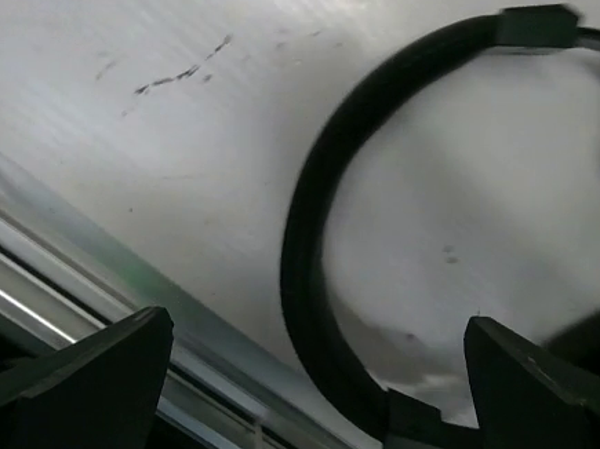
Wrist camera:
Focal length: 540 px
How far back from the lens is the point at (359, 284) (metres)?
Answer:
0.221
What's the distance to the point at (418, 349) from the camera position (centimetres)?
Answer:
22.9
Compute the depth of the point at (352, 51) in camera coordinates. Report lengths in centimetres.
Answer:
19.6
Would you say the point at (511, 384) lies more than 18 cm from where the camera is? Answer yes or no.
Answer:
no
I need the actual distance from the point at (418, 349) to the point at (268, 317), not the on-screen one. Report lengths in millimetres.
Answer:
66
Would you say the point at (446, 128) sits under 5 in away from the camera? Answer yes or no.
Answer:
no
